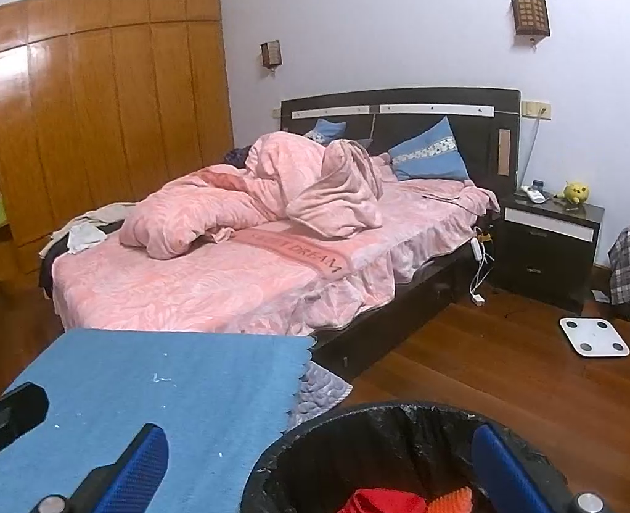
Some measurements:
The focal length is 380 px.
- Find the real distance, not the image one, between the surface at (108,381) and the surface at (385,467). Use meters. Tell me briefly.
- ~0.48 metres
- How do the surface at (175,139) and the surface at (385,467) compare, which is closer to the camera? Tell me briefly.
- The surface at (385,467), by the look of it.
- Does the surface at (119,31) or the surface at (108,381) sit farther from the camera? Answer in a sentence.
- The surface at (119,31) is more distant.
